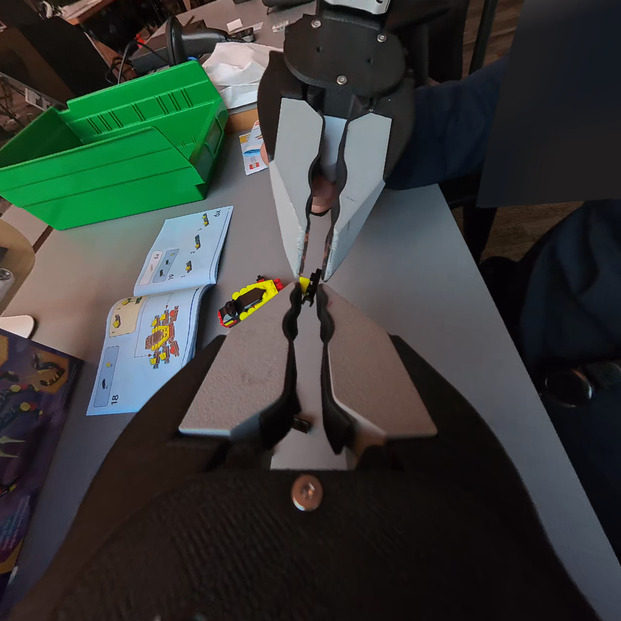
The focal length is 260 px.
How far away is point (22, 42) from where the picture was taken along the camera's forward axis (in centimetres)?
59.5

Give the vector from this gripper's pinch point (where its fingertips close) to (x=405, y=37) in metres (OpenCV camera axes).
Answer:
(0.272, -0.769, 0.596)

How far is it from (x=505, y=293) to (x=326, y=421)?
0.297 m

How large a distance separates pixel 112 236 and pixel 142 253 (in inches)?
3.30

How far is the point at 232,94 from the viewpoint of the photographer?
43.6cm

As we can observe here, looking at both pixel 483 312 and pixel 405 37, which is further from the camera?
pixel 405 37

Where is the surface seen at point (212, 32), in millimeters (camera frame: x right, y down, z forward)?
(-212, -602, 565)

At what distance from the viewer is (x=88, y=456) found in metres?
0.213

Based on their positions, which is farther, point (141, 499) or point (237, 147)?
point (237, 147)

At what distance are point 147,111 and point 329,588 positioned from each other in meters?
0.623

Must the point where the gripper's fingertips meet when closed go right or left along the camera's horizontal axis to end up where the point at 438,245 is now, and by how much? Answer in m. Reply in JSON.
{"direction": "right", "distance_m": 0.121}

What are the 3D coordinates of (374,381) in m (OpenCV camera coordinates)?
(0.019, 0.021, 0.077)

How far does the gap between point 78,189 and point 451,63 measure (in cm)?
114.9

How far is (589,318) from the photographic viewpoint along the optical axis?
19.1 cm

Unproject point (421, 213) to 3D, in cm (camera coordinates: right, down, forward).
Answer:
(11.6, -10.2, 27.2)

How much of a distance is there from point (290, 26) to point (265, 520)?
22.9cm

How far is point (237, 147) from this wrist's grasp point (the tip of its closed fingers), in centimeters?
40.8

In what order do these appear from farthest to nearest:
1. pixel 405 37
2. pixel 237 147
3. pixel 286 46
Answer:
1. pixel 405 37
2. pixel 237 147
3. pixel 286 46

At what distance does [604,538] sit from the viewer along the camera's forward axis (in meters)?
0.131

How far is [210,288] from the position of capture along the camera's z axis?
0.282 metres

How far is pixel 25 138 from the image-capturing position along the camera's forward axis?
0.402 m

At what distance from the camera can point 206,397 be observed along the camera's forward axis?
72 mm

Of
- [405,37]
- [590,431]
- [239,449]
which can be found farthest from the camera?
[405,37]

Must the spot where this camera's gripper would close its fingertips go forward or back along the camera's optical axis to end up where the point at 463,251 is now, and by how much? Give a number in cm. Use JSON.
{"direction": "forward", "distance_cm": 8.4}

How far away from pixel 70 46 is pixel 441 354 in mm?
1122

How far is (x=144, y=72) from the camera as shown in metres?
0.742

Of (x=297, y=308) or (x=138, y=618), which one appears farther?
(x=297, y=308)
